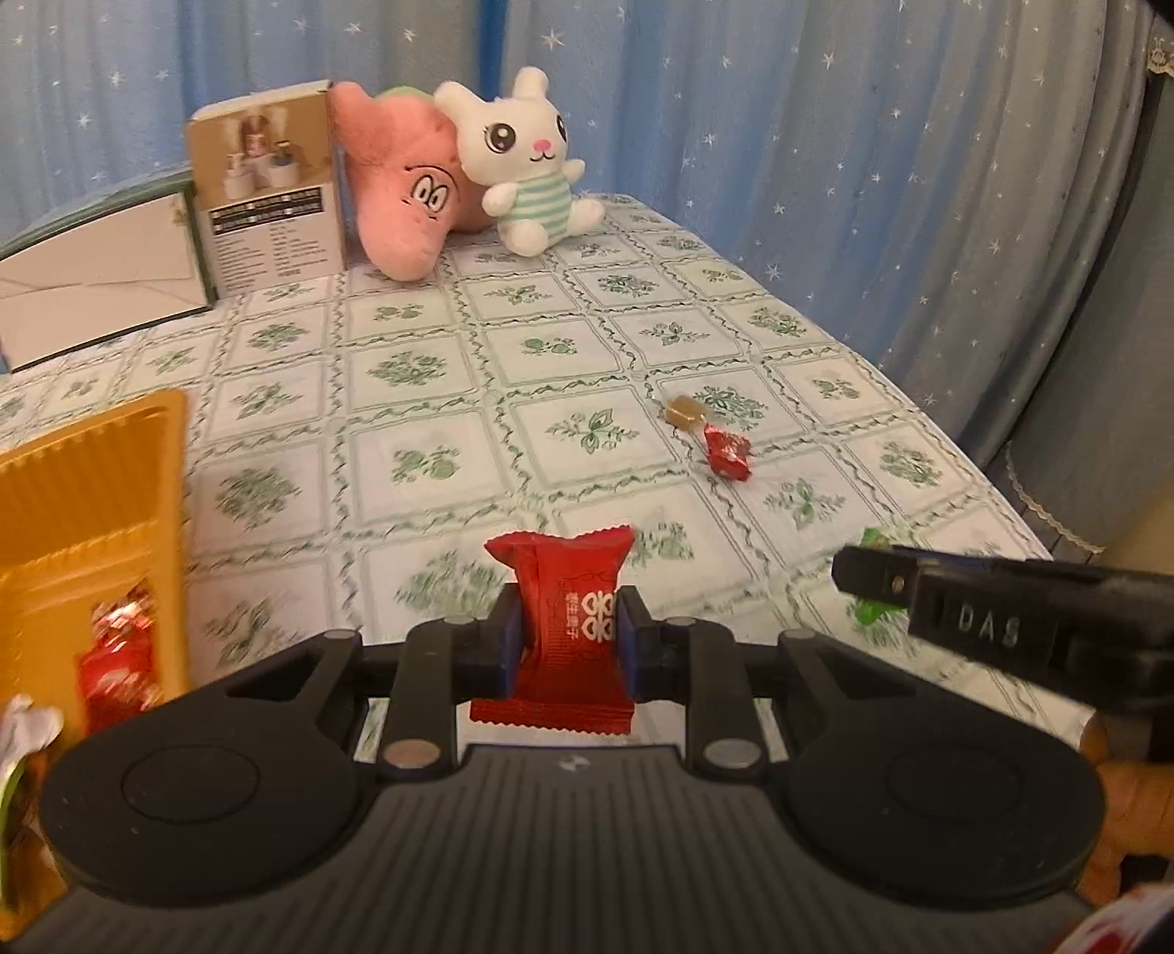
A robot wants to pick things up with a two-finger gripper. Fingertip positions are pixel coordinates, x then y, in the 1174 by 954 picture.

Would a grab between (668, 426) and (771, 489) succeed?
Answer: No

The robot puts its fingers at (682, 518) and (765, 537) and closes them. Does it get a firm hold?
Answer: No

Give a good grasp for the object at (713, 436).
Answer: [[684, 447], [763, 467]]

